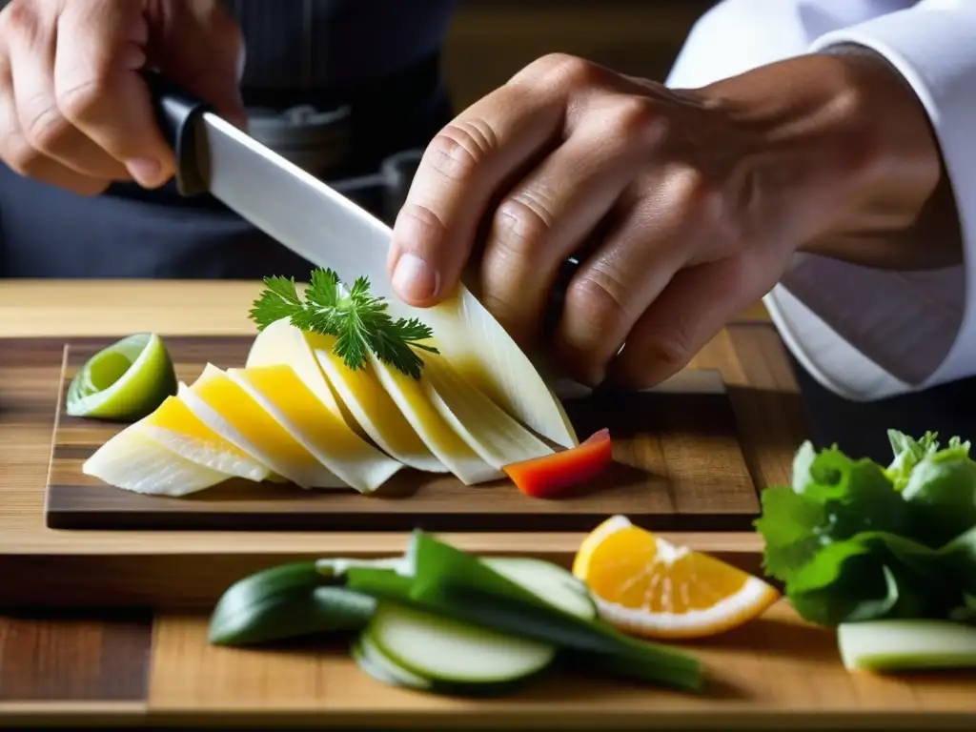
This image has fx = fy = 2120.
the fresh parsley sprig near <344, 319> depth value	34.2 inches.
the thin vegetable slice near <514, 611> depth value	29.0 inches.
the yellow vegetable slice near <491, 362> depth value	34.6 inches.
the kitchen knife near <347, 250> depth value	36.9 inches.
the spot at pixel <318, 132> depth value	48.6 inches.
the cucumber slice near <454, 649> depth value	29.2 inches.
